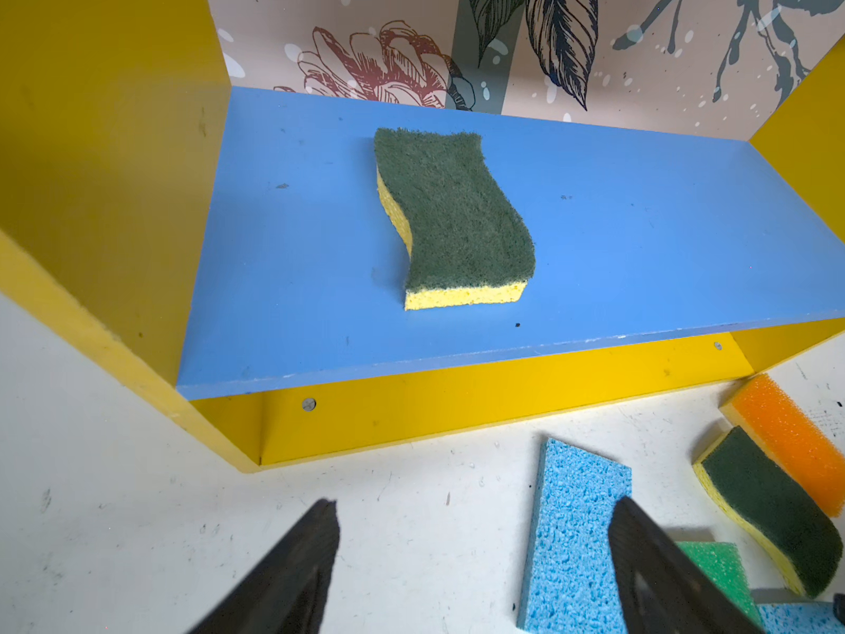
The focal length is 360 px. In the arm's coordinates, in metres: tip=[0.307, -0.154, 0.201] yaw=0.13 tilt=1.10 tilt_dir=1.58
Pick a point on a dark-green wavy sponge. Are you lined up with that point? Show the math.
Dark-green wavy sponge: pixel (455, 209)
Going straight down, the gripper lands at: (403, 557)
Gap right in the image ≈ -0.001 m
Gap up in the image ≈ 0.138 m
Image right, in the arm's axes = (cos(yaw), sin(yaw)) = (cos(0.13), sin(0.13)) = (0.992, 0.130)
Image up, in the arm's axes = (-sin(yaw), cos(yaw)) = (-0.130, 0.992)
Move = gap right × image right + gap up × image up = -0.001 × (0.992, 0.130) + 0.138 × (-0.130, 0.992) = (-0.019, 0.137) m
New position = tip + move = (0.307, -0.154) + (-0.019, 0.137) = (0.288, -0.017) m
Length of the move = √((-0.019)² + 0.137²) = 0.138 m
Lined up (within 0.02 m)? 0.138 ≥ 0.02, so no
